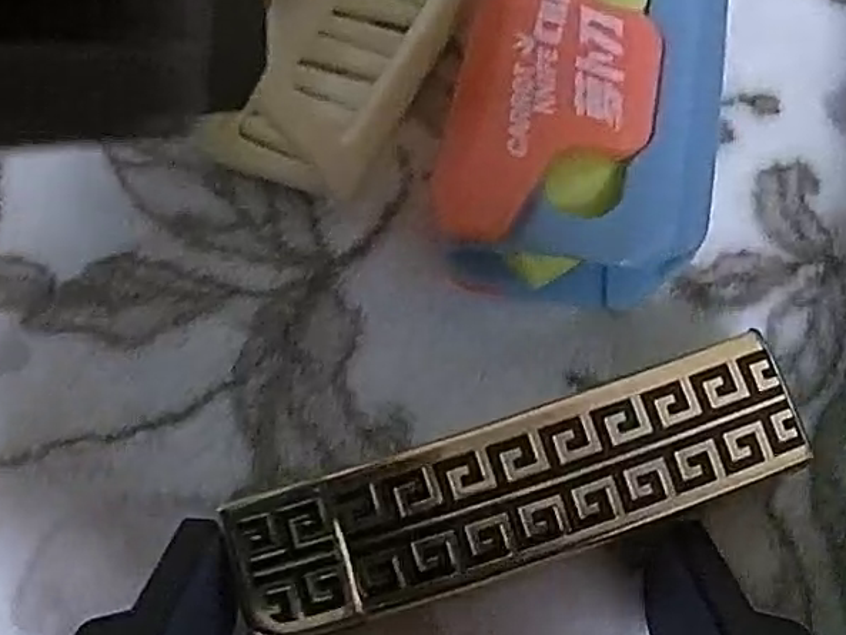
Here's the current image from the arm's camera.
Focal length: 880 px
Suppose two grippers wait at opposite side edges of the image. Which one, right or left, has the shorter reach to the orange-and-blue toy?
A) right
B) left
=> A) right
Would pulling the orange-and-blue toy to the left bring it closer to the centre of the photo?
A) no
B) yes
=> B) yes
